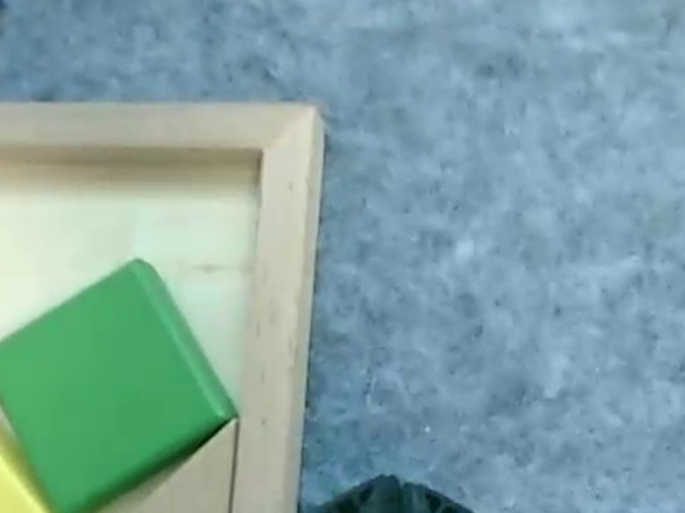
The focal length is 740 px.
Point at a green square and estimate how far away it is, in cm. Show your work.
Position in the image: (109, 390)
Endpoints: (20, 441), (193, 337)
Size in the image = sqrt((193 - 20)^2 + (441 - 337)^2) = 202 px
Physical size ≈ 3.5 cm
Depth = focal length * physical size / size in the image = 740 * 3.5 / 202 = 12.8 cm
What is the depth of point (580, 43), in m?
0.14
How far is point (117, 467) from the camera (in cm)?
13.1
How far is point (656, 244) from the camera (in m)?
0.14
